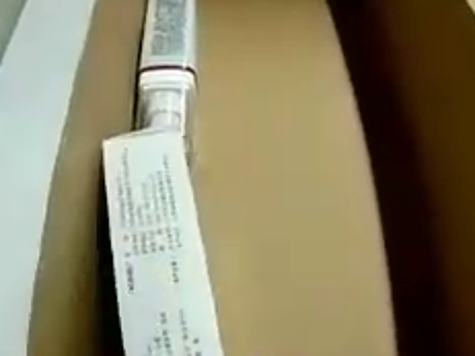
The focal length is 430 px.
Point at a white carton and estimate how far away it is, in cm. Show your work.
Position in the image: (163, 282)
Edges: (121, 320), (214, 307)
Size in pixels = sqrt((214 - 121)**2 + (320 - 307)**2) = 94 px
Real size ~ 2.7 cm
Depth = focal length * real size / size in pixels = 430 * 2.7 / 94 = 12.4 cm
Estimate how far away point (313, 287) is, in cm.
18.0
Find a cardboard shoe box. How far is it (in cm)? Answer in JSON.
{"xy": [432, 231], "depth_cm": 17.0}
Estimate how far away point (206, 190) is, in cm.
20.5
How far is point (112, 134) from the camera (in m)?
0.173
